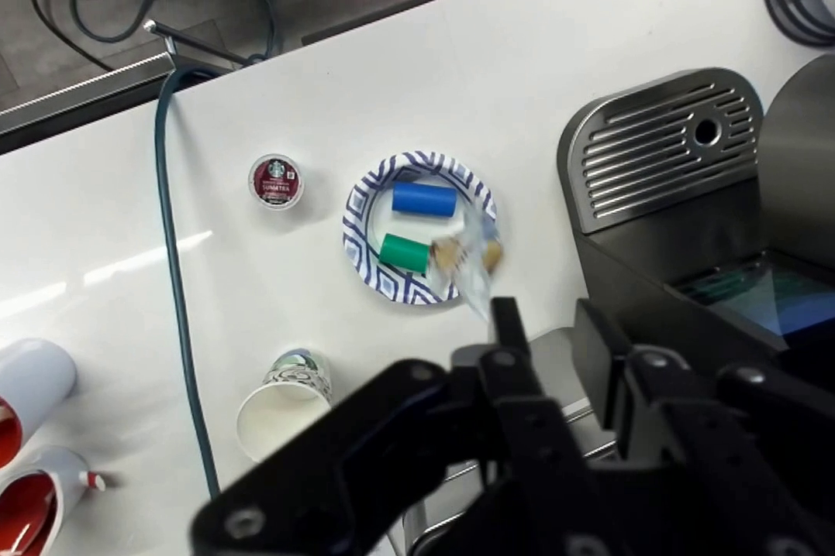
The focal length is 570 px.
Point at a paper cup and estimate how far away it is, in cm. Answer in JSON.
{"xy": [288, 403], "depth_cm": 58.8}
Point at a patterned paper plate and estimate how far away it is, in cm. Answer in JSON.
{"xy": [398, 283], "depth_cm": 57.4}
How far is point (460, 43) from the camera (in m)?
0.542
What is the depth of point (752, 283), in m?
0.372
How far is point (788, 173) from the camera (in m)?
0.367
